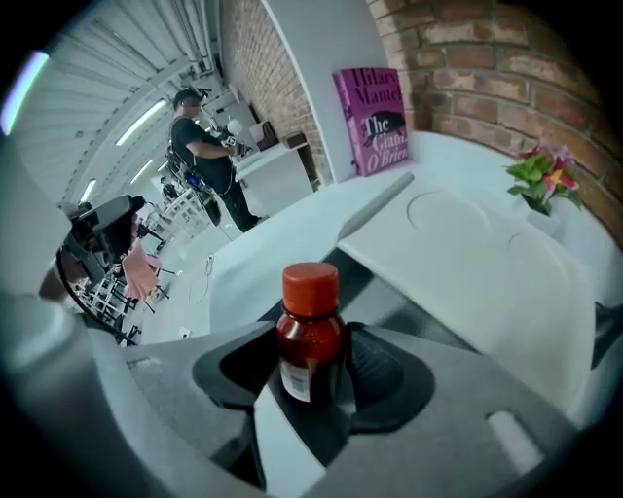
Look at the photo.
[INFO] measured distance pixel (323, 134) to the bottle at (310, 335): 344 millimeters
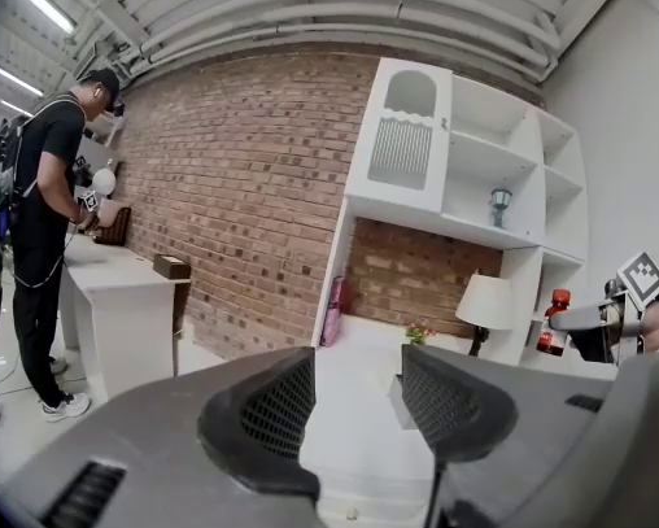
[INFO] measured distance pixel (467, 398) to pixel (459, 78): 1023 millimeters
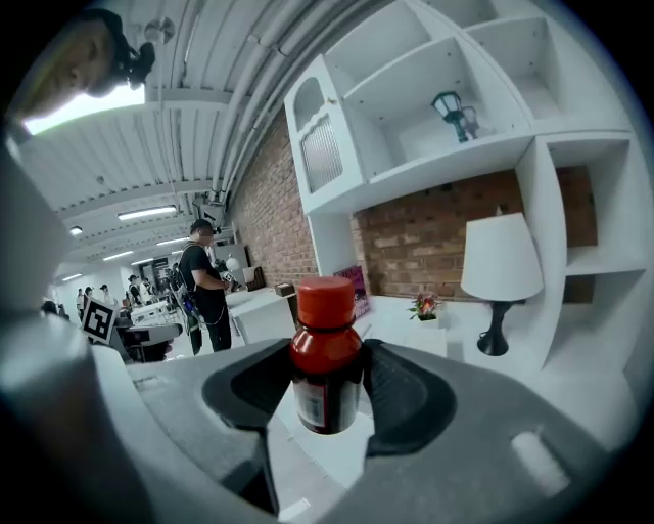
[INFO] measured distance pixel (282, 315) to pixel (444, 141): 1635 millimeters
